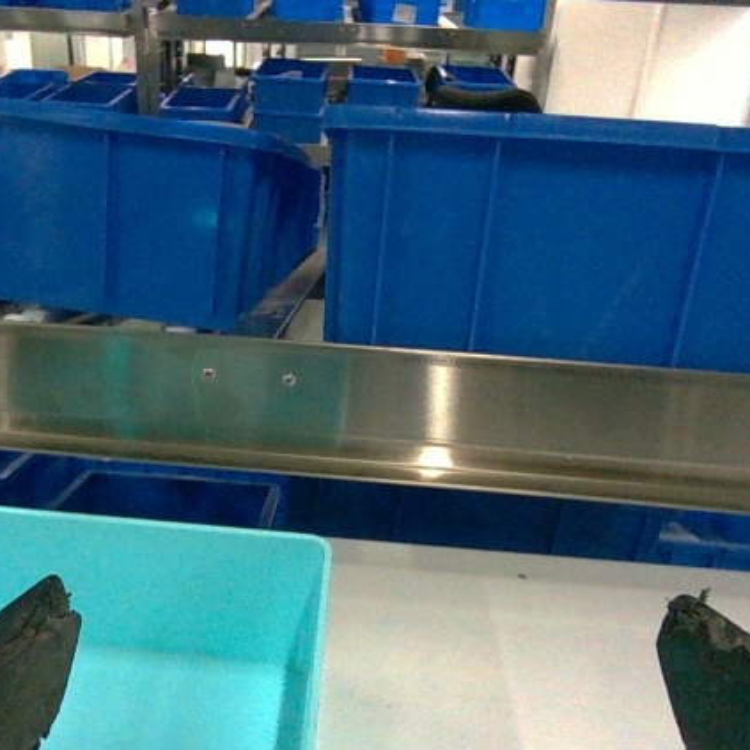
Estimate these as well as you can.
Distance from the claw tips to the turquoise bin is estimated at 35.3 centimeters.
